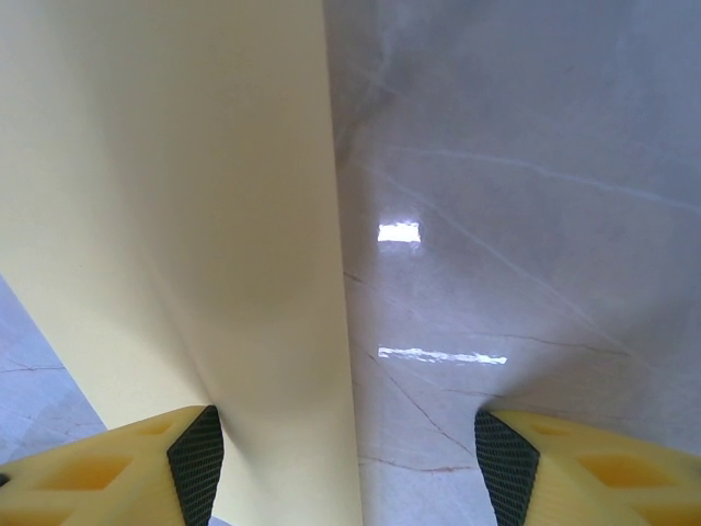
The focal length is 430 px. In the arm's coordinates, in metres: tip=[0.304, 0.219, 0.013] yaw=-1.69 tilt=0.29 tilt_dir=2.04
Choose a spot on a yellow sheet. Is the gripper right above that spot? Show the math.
Yellow sheet: pixel (171, 251)
Spot straight below the gripper: (357, 405)
Gap right in the picture ≈ -0.035 m
Gap up in the picture ≈ 0.039 m
Picture right, in the arm's axes = (cos(yaw), sin(yaw)) = (cos(-1.69), sin(-1.69)) = (-0.119, -0.993)
Picture up, in the arm's axes = (-sin(yaw), cos(yaw)) = (0.993, -0.119)
Move = gap right × picture right + gap up × picture up = -0.035 × (-0.119, -0.993) + 0.039 × (0.993, -0.119) = (0.043, 0.030) m
Goal = tip + move = (0.304, 0.219) + (0.043, 0.030) = (0.347, 0.249) m
Length of the move = √(0.043² + 0.030²) = 0.052 m
Lined up (within 0.02 m)? 0.052 ≥ 0.02, so no
